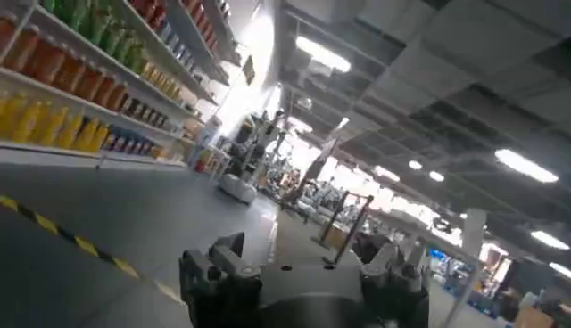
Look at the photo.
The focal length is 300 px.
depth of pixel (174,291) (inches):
46.1
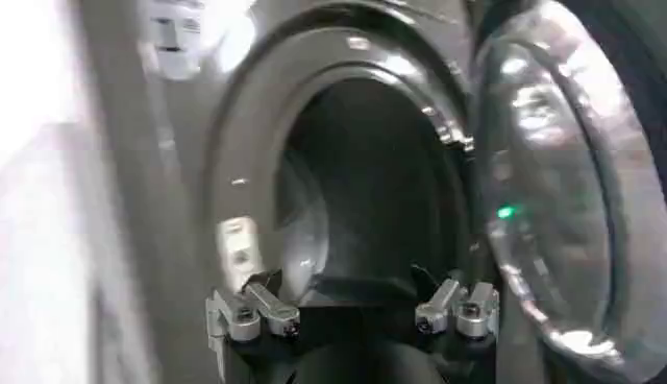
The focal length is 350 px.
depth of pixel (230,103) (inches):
14.7
